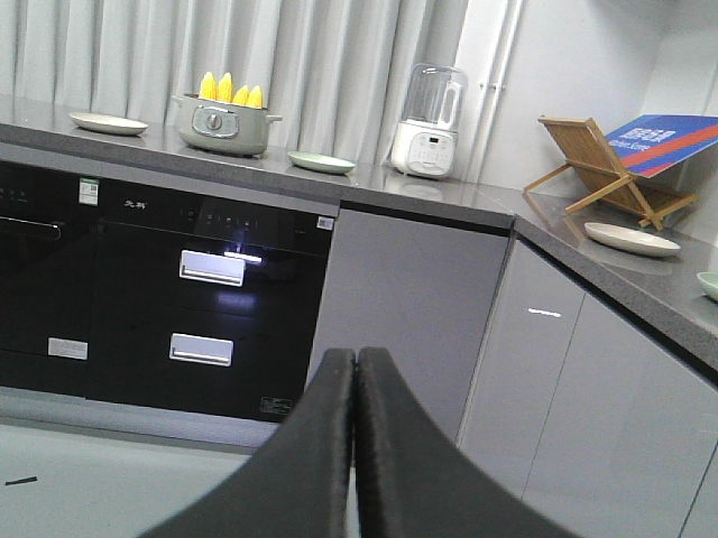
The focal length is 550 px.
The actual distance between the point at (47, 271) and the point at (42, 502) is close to 0.56 m.
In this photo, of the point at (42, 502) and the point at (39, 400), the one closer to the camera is the point at (42, 502).
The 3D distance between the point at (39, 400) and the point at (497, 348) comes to 1.26 m.
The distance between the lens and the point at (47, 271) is 1.44 m.
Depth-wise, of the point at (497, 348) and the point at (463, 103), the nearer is the point at (497, 348).
